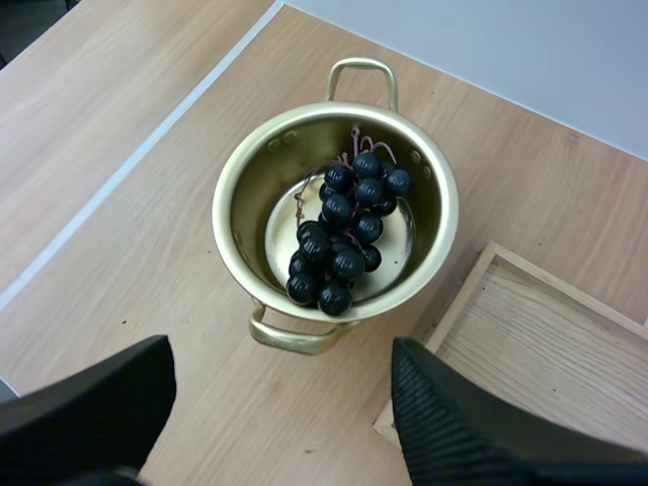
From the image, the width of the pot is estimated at 16 cm.
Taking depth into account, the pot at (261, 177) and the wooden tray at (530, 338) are 23 cm apart.
